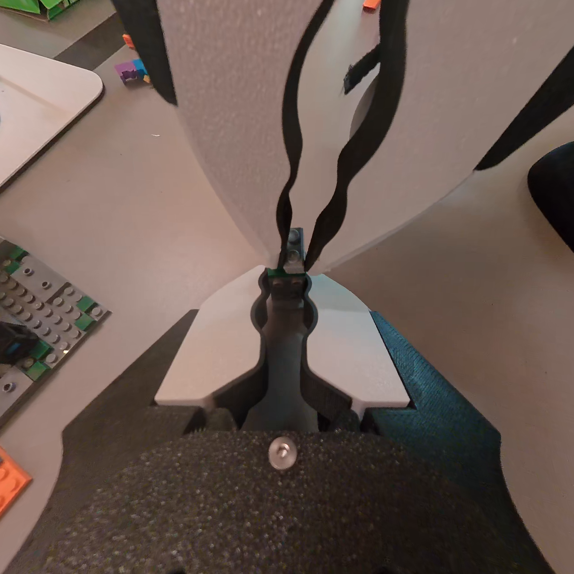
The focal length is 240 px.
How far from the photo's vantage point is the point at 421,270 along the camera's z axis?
166 millimetres

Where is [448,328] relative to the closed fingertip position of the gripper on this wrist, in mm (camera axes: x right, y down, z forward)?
(103, 35, 8)

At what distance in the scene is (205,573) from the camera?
1.40 inches

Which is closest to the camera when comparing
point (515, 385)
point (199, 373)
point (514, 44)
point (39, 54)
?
point (514, 44)

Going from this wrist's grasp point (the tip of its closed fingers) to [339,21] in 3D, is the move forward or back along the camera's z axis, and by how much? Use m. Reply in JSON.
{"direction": "forward", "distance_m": 0.132}

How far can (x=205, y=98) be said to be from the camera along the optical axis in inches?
1.79

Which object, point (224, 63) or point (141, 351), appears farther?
point (141, 351)

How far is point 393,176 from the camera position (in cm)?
5.3

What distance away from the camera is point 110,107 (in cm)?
21.7

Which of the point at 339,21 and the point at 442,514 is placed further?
the point at 339,21

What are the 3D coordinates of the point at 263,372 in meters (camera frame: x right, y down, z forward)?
(-0.007, 0.026, 0.074)

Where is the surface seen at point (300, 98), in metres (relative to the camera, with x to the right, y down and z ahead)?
(0.013, -0.177, 0.227)

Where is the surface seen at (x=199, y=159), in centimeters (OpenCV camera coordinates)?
(-2.1, -3.0, 5.6)

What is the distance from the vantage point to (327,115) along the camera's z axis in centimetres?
21.9

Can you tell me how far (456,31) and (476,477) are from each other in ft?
0.261

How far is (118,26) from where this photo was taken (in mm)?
263

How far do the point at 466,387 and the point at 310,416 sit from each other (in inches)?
3.63

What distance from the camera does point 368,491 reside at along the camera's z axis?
44 millimetres

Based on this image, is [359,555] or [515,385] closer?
[359,555]

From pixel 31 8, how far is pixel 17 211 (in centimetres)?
26.4

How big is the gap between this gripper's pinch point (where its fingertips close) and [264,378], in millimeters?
78

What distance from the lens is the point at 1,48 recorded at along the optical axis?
0.239m

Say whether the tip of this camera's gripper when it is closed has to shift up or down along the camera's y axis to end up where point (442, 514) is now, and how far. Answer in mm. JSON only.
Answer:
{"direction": "down", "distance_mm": 48}

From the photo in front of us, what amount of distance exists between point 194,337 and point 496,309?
0.601 feet

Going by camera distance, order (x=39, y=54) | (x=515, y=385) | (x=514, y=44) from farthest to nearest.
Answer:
(x=39, y=54), (x=515, y=385), (x=514, y=44)

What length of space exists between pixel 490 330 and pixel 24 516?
26.8 centimetres
